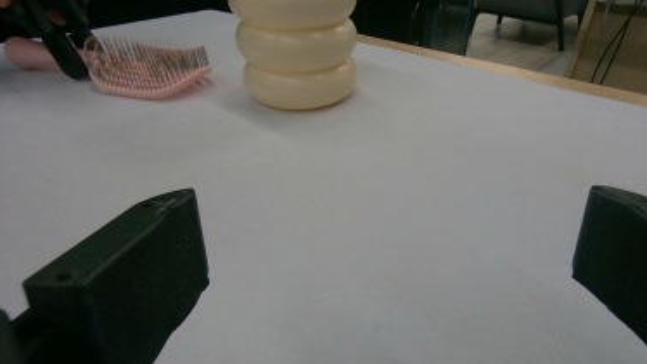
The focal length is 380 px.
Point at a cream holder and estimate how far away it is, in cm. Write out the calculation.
Pixel: (296, 52)
Endpoints: (243, 55), (350, 55)
Size in the image = 350 - 243 = 107 px
Physical size ≈ 8.8 cm
Distance = focal length * physical size / size in the image = 380 * 8.8 / 107 = 31.3 cm
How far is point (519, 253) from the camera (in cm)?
18.9
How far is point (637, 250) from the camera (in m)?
0.08
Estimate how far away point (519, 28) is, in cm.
352.6
